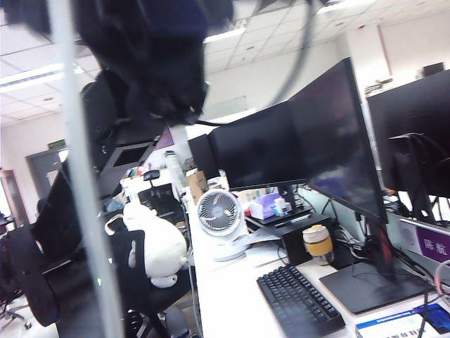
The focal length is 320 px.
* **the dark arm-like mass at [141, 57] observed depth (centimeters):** 15
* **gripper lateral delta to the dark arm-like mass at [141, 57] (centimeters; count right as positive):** -3
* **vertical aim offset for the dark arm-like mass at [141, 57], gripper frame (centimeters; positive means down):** -5
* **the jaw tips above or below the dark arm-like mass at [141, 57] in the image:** below
